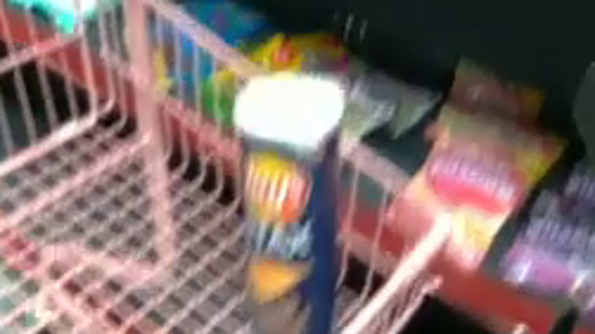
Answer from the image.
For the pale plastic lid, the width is 6.6 centimetres.
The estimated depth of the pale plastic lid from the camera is 47.5 centimetres.
